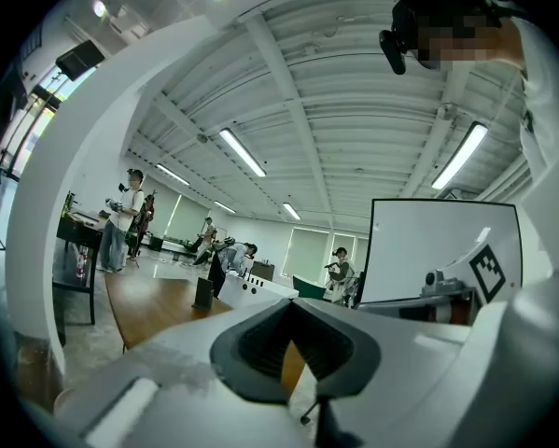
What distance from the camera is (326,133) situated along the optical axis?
1716 millimetres

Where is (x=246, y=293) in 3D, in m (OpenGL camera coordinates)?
(-0.570, -1.201, -2.253)

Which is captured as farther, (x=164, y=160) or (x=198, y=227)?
(x=198, y=227)

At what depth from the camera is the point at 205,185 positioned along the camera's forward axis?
14.384ft

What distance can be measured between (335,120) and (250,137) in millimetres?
1407

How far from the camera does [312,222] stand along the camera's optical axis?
15.365 ft

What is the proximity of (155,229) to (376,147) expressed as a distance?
20.755 feet

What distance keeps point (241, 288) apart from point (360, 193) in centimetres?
311.1

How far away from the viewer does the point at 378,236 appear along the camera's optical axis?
86.5 centimetres

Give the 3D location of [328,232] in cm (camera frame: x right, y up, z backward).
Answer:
(161.1, -29.5, -450.3)

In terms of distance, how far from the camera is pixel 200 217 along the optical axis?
4762 millimetres

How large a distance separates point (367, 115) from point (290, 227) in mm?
3888

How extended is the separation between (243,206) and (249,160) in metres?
2.87

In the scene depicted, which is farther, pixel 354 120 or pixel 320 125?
pixel 320 125

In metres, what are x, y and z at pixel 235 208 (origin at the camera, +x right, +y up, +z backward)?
(-1.588, 0.558, -4.964)

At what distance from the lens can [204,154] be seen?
2933 mm

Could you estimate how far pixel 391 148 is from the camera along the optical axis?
1.52 m

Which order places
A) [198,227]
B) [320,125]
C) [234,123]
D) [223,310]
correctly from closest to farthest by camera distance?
[223,310], [320,125], [234,123], [198,227]

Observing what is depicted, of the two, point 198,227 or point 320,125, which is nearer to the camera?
point 320,125

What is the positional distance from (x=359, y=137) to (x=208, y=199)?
5.16 metres

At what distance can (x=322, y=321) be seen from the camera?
0.07 meters

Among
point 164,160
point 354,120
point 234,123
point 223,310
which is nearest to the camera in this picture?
point 223,310

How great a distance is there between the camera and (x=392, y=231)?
0.82 meters
